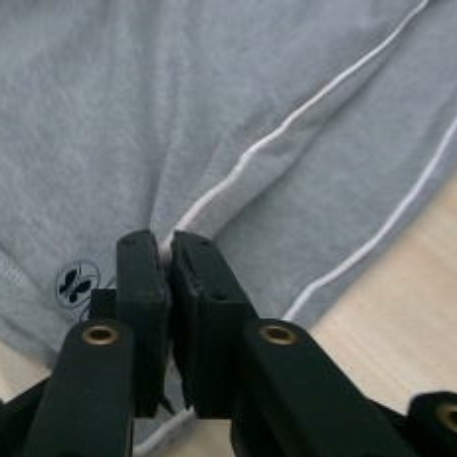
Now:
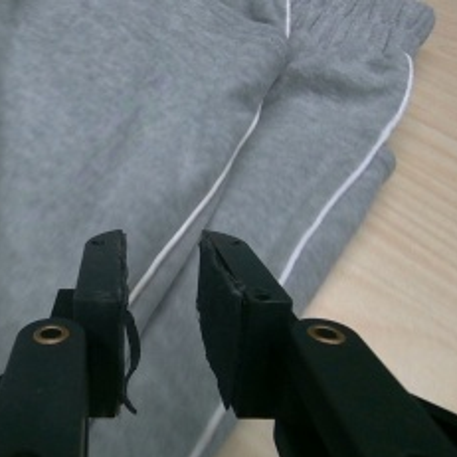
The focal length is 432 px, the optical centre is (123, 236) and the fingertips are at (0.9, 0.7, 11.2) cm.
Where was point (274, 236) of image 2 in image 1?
[443, 98]
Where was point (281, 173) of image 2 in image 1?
[453, 50]
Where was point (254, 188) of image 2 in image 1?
[427, 58]
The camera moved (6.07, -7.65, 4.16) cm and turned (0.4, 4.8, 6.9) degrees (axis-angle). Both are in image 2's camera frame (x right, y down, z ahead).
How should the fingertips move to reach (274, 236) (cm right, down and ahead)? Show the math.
Same point in image 1: (443, 98)
Lens distortion: small
Without the rotation = (443, 98) rotated by (-0.4, -4.8, -6.9) degrees = (372, 75)
Parallax in y = 75 − 236 = -161 px
Pixels from centre = 75 − 236 = -161 px
Depth = (focal length × move down − pixels from centre × move ahead) / parallax = (432 × (-7.65) − (-161) × 4.16) / (-161) = (-3304.8 − (-669.76)) / (-161) = -2635.04 / (-161) = 16.4 cm
Right of the camera = (x − centre x) × depth / focal length = (274 − 123) × 16.4 / 432 = 5.7 cm
Down from the camera = (y − centre y) × depth / focal length = (236 − 236) × 16.4 / 432 = 0.0 cm
From the fingertips = (right, down, depth) − fingertips = (5.7, 0.0, 16.4) − (0.9, 0.7, 11.2) = (4.8, -0.7, 5.2) cm
Is that point where the fingertips would close? no
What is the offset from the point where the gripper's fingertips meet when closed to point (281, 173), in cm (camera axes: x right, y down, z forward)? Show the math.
Same point in image 1: (453, 50)
Lens distortion: small
Without the rotation = (453, 50) rotated by (-0.4, -4.8, -6.9) degrees = (376, 30)
Parallax in y = 30 − 173 = -143 px
Pixels from centre = 30 − 236 = -206 px
Depth = (focal length × move down − pixels from centre × move ahead) / parallax = (432 × (-7.65) − (-206) × 4.16) / (-143) = (-3304.8 − (-856.96)) / (-143) = -2447.84 / (-143) = 17.1 cm
Right of the camera = (x − centre x) × depth / focal length = (281 − 123) × 17.1 / 432 = 6.3 cm
Down from the camera = (y − centre y) × depth / focal length = (173 − 236) × 17.1 / 432 = -2.5 cm
From the fingertips = (right, down, depth) − fingertips = (6.3, -2.5, 17.1) − (0.9, 0.7, 11.2) = (5.4, -3.2, 5.9) cm
Is that point where the fingertips would close? no
